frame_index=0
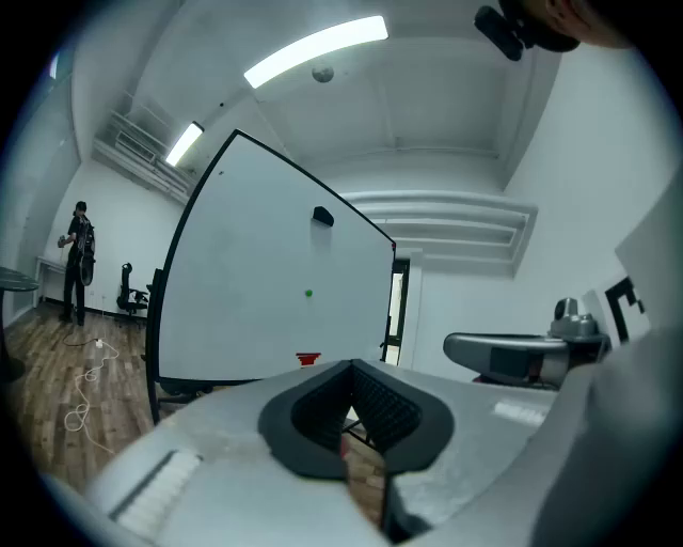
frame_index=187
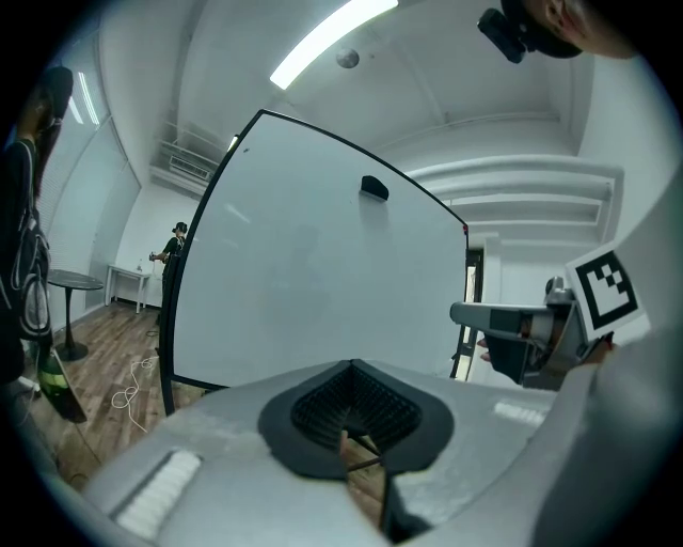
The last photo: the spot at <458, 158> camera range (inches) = 44.4
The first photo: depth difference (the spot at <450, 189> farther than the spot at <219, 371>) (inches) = 37.9
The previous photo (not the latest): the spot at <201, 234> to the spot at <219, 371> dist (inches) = 17.8
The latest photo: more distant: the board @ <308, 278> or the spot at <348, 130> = spot at <348, 130>
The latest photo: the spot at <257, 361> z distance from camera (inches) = 14.8
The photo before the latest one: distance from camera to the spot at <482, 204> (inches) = 35.9
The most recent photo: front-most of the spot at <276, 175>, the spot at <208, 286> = spot at <208, 286>
